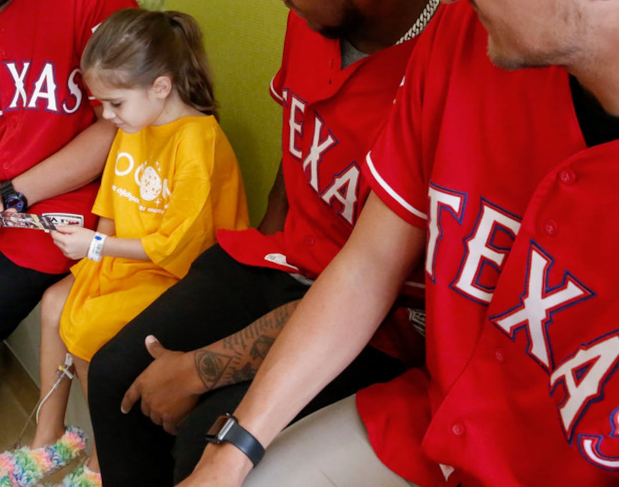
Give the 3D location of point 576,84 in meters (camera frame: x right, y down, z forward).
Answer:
(0.29, -0.18, 0.89)

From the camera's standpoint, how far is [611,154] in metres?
0.80

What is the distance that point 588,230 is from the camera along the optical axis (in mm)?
826

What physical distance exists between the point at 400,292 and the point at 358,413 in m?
0.20

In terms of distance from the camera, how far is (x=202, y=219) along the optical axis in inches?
67.8

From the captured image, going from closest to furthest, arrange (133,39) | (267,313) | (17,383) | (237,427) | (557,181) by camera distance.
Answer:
(557,181) → (237,427) → (267,313) → (133,39) → (17,383)

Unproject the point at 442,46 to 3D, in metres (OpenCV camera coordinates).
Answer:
(0.17, -0.25, 1.01)

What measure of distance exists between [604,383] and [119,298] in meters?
1.16

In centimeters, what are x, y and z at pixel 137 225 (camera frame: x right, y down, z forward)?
(-38, -4, 179)

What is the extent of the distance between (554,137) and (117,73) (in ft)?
3.66

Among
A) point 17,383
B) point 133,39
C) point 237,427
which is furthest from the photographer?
point 17,383

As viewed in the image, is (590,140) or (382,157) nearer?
(590,140)

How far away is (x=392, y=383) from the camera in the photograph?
1131 mm

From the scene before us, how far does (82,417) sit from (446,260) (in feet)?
4.35

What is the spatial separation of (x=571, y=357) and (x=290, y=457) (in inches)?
15.1

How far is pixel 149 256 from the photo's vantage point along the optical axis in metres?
1.70

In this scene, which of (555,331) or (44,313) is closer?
(555,331)

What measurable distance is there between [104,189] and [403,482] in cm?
114

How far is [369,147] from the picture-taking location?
1331mm

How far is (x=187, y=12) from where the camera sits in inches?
97.3

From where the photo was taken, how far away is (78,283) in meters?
1.83

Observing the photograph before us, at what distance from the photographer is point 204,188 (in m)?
1.72

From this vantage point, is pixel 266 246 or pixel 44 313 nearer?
pixel 266 246
